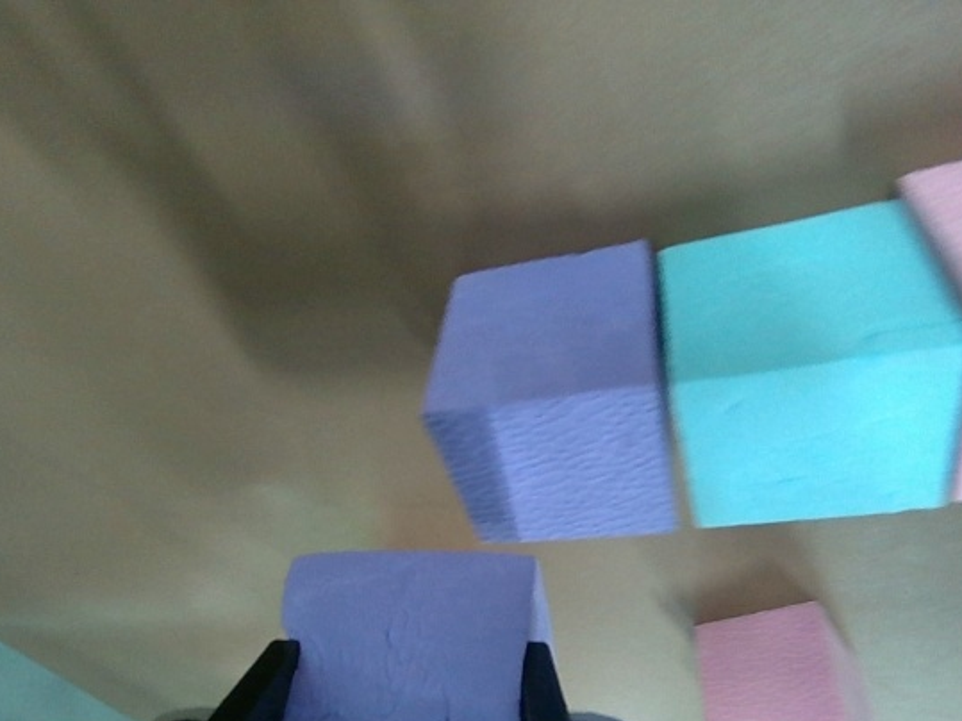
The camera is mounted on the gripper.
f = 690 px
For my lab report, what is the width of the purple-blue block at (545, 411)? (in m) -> 0.059 meters
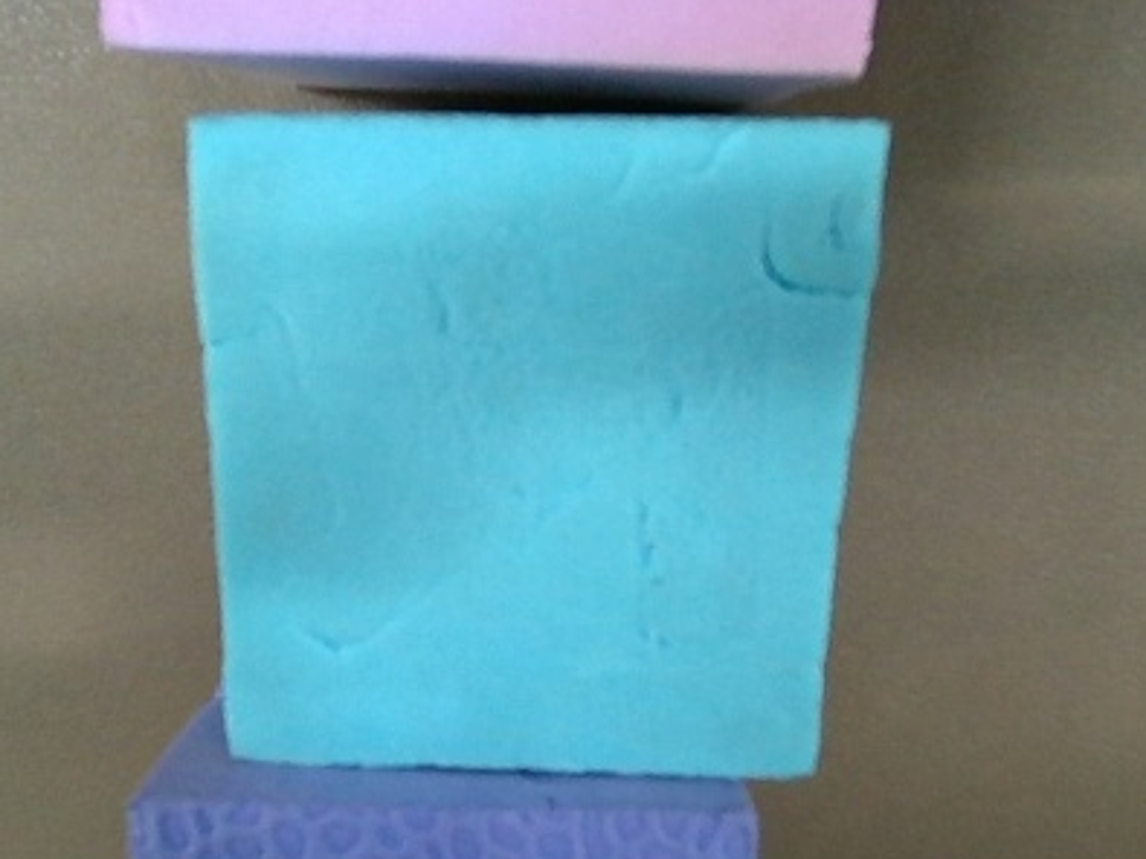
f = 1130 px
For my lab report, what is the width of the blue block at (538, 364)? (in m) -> 0.056 meters
